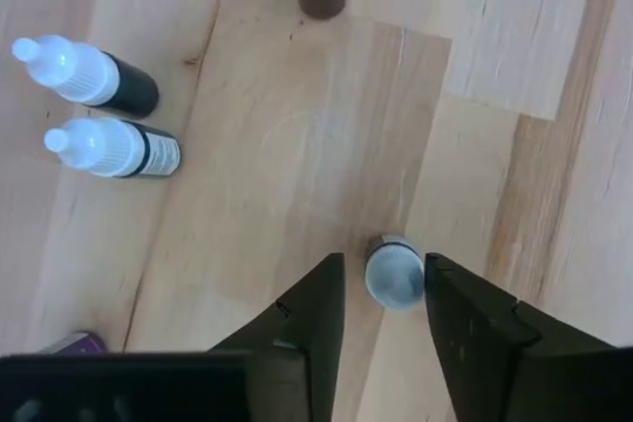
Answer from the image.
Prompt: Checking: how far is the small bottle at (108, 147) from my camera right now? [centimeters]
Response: Looks like 10.6 centimetres.

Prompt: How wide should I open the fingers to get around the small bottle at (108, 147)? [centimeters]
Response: It's about 1.7 centimetres across.

